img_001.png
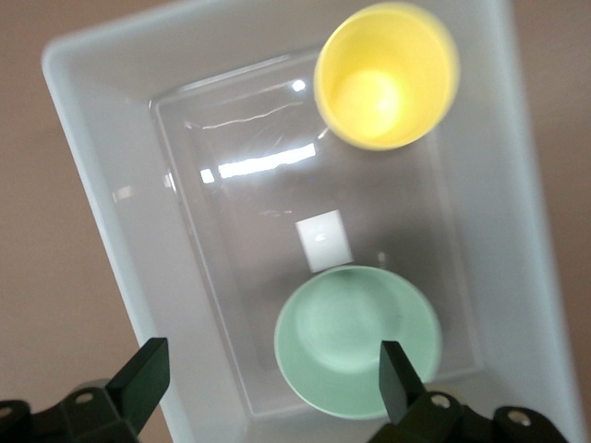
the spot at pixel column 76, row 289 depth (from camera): 312 millimeters
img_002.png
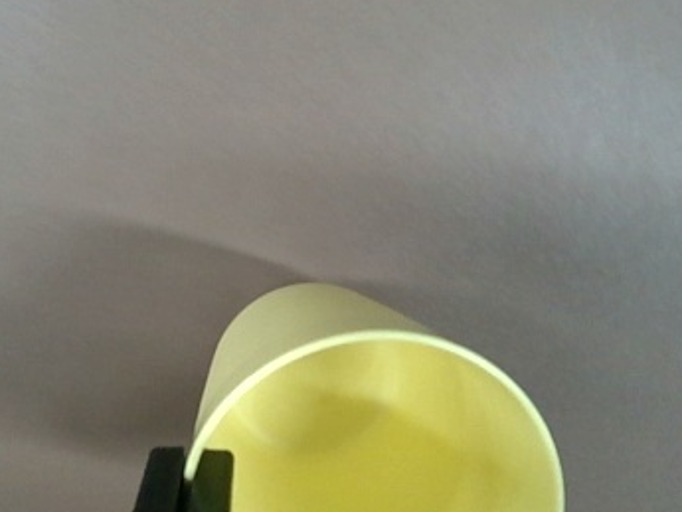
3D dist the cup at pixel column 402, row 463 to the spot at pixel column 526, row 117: 111 millimeters
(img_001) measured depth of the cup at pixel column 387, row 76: 273 millimeters
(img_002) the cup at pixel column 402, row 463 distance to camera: 224 millimeters
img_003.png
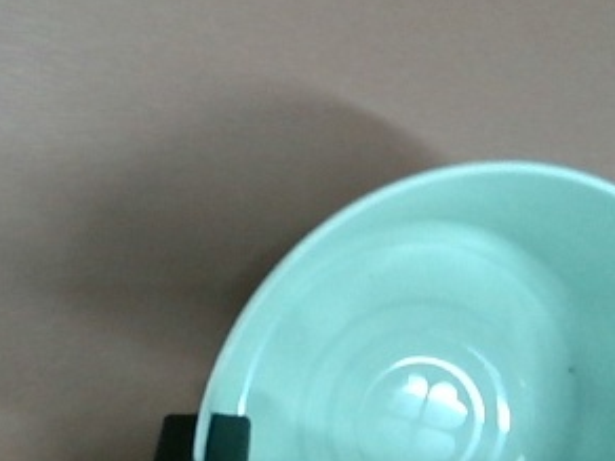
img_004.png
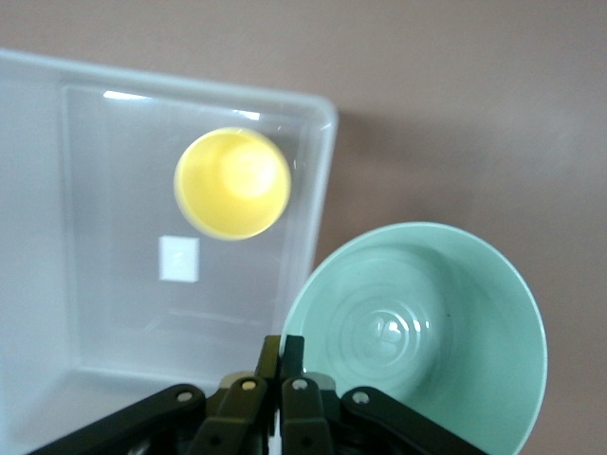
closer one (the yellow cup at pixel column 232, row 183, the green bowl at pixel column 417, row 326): The green bowl
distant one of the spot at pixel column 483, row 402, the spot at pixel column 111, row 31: The spot at pixel column 111, row 31
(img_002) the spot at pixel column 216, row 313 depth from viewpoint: 238 millimeters
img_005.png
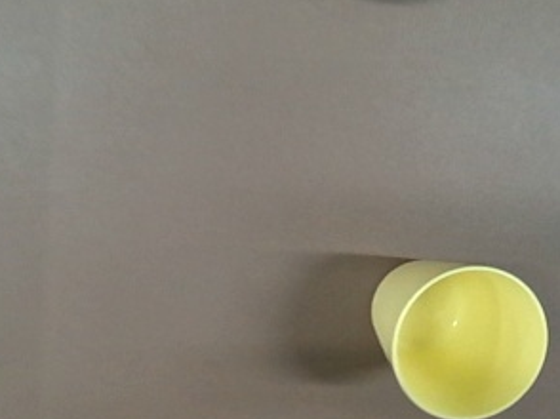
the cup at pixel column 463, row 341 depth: 413 millimeters
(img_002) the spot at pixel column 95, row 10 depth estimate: 213 millimeters
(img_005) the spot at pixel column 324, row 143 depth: 415 millimeters
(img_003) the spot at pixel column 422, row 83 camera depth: 202 millimeters
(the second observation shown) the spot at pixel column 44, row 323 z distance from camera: 229 millimeters
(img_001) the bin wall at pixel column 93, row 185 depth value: 204 millimeters
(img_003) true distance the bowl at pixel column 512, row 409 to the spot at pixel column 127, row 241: 102 millimeters
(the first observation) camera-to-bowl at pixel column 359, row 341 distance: 304 millimeters
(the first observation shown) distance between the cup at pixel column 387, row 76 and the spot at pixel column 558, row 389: 240 millimeters
